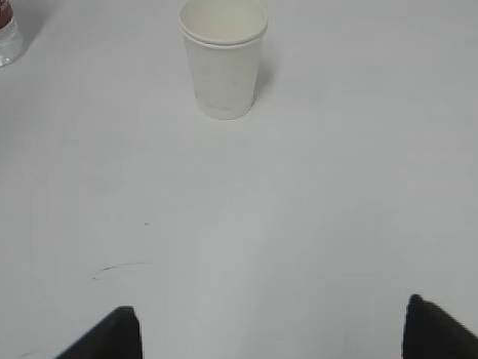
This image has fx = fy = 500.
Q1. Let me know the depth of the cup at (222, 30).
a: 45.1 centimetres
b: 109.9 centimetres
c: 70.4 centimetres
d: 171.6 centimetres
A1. a

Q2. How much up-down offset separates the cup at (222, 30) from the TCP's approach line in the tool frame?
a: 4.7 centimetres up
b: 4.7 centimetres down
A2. a

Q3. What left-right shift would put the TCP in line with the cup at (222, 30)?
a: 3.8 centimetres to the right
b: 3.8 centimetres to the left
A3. b

